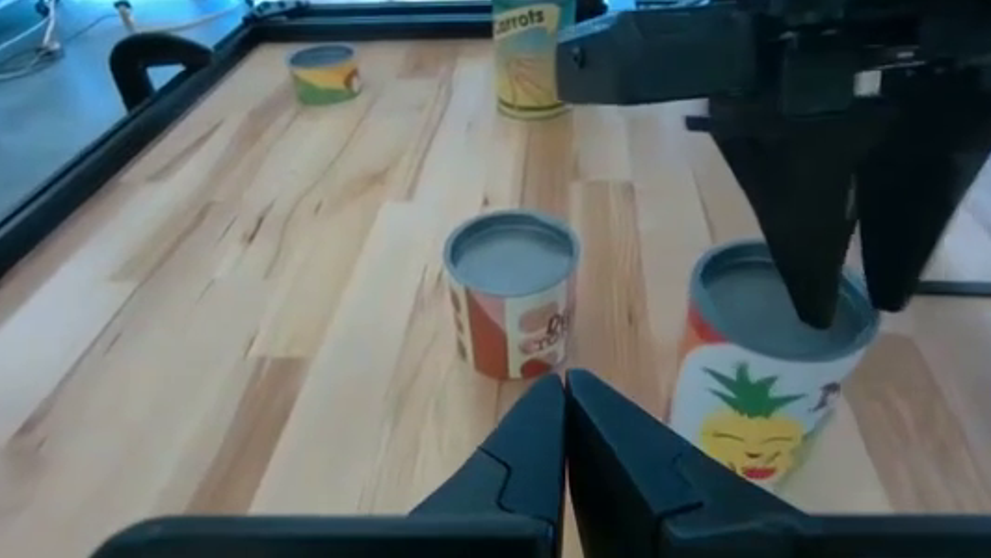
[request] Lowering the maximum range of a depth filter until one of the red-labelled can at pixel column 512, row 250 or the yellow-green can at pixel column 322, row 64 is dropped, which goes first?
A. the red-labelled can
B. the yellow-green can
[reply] B
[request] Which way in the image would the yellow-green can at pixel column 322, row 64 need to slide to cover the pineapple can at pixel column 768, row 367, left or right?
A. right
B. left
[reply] A
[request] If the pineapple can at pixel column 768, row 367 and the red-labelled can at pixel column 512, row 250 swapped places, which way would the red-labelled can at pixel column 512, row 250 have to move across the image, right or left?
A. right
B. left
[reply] A
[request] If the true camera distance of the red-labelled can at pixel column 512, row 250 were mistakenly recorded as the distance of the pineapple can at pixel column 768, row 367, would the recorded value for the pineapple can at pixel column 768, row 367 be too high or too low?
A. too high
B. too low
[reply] A
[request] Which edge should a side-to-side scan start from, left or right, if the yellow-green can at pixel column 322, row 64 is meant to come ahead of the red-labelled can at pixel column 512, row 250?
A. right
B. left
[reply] B
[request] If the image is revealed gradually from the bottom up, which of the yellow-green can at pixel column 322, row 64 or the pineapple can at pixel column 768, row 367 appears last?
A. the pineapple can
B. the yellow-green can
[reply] B
